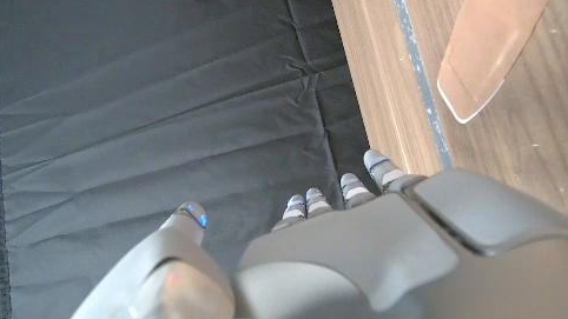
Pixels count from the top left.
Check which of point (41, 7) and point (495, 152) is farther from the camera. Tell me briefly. Point (41, 7).
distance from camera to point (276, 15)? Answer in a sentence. I'd say 56.2 cm.
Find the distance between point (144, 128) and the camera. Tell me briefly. 57.3 cm.
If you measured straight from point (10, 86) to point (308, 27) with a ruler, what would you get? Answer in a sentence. They're about 72.1 cm apart.
